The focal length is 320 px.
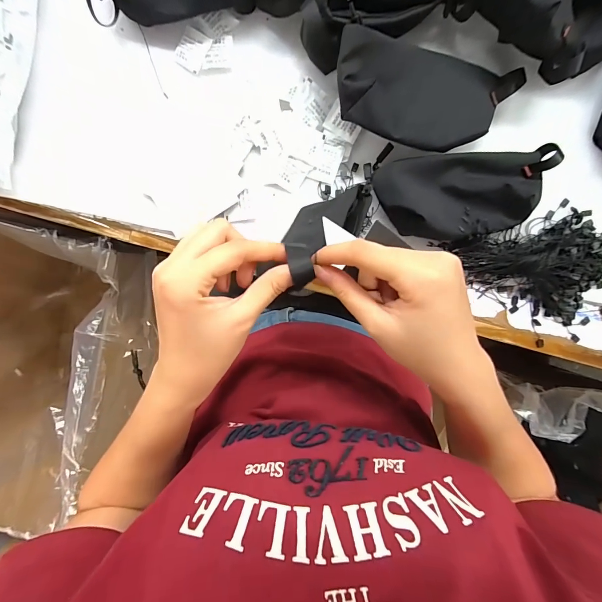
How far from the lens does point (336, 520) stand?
0.197 meters

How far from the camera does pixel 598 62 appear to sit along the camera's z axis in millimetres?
361

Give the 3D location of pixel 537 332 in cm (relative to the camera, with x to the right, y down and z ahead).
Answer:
(30.2, 4.0, 40.8)

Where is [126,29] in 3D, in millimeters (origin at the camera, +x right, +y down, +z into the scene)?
(-215, -334, 393)

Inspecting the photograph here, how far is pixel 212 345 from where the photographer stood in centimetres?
20.0

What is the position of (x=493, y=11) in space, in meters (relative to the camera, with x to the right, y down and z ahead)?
(0.193, -0.292, 0.322)

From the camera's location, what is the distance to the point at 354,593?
0.172 m

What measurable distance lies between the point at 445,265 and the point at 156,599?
0.234 m

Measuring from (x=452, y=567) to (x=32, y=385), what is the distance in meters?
1.130

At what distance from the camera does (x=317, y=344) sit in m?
0.341

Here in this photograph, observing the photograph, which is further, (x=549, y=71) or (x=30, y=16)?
(x=30, y=16)

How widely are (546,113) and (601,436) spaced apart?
3.072 ft

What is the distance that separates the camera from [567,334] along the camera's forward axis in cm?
40.6

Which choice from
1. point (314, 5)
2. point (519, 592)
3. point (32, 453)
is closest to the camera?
point (519, 592)

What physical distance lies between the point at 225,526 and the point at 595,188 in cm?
52.5

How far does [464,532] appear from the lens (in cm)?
18.9

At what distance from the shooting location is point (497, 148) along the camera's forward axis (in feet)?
1.251

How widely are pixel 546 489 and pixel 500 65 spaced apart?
45.6 cm

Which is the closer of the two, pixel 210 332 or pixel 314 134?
pixel 210 332

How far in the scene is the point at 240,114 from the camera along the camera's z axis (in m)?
0.385

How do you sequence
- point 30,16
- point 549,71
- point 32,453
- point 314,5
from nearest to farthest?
point 314,5 < point 549,71 < point 30,16 < point 32,453

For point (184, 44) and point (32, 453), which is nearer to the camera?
point (184, 44)

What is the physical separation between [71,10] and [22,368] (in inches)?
35.80
